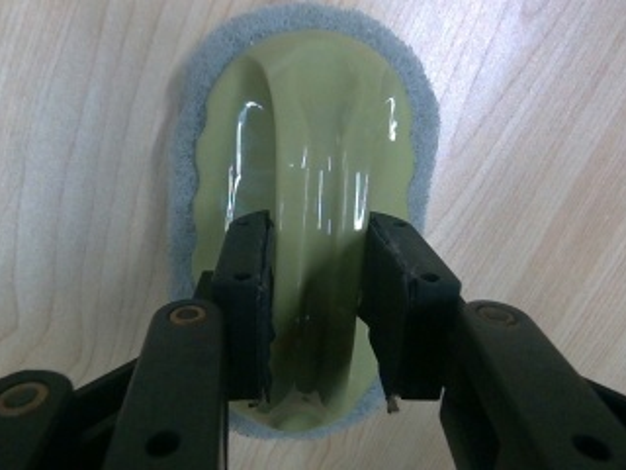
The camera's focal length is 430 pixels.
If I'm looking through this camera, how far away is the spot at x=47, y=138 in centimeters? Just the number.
13.3

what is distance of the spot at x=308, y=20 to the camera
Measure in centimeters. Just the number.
12.2

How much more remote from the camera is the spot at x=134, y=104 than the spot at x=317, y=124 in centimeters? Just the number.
4.1

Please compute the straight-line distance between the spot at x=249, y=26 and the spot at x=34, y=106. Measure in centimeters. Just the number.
7.5

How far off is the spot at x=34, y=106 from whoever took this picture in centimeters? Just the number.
13.1

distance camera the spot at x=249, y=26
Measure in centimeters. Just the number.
12.0

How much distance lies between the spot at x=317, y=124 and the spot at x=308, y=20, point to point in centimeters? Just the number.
4.6

